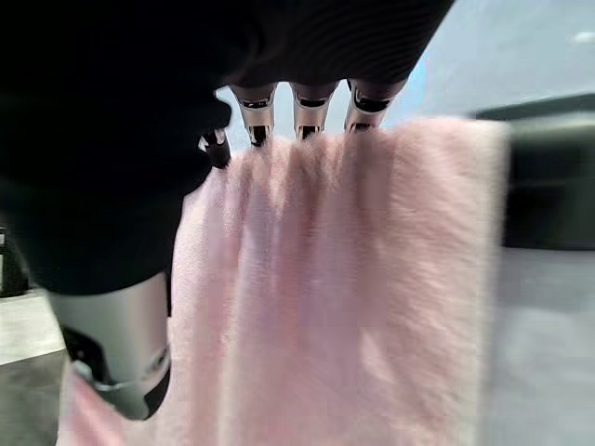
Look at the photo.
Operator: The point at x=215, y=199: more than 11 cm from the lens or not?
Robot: Yep
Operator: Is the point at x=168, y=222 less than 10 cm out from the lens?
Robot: Yep
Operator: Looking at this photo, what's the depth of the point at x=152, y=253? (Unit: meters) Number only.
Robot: 0.065
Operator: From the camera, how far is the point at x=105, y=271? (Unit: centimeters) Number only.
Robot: 6.1
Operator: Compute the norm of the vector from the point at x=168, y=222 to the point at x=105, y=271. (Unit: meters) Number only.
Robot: 0.016
